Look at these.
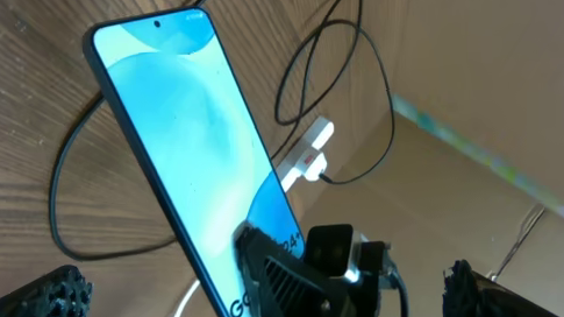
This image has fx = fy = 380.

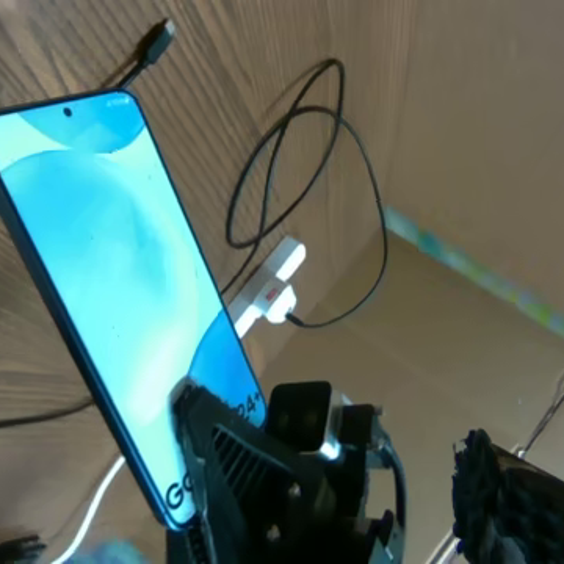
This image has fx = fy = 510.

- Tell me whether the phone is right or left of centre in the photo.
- left
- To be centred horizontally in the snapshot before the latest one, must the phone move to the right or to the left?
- right
